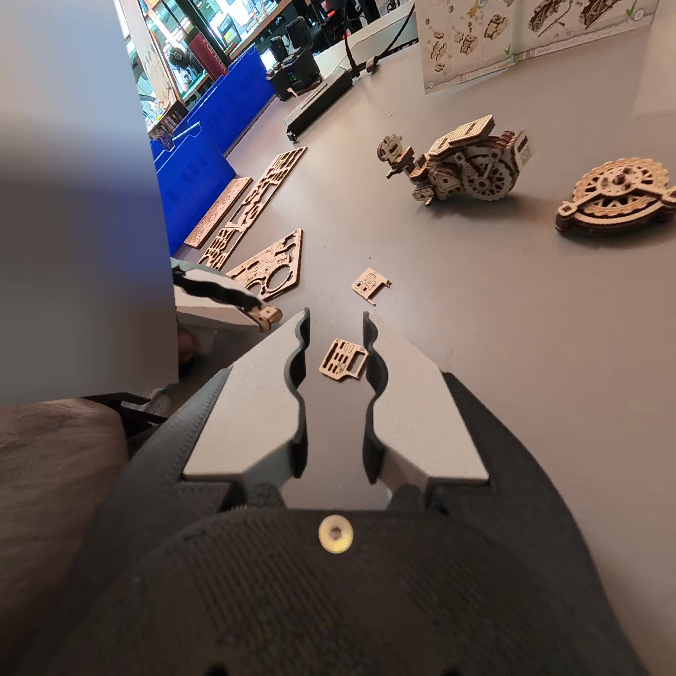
Operator: Find the distance between the half-built wooden model at column 461, row 164 and the camera. Answer in centimetres. Roughly is fine. Just the number.
Robot: 19
Operator: What depth does the camera see the wheel assembly at column 618, row 197 at? Answer in centimetres. Roughly is fine. Just the number.
Robot: 14
Operator: How far away from the viewer does the blue bin at column 205, row 146 sit? Answer in centimetres. Roughly is fine. Just the number.
Robot: 55
Operator: Which object lies further away from the lens, the spot at column 410, row 287 or the spot at column 363, row 580?
Robot: spot at column 410, row 287
Operator: What's the depth to the instruction sheet at column 530, row 36? Answer in centimetres. Roughly is fine. Just the number.
Robot: 24
Operator: Is the spot at column 532, row 504 nearer than 11 cm to the camera or not?
Robot: yes
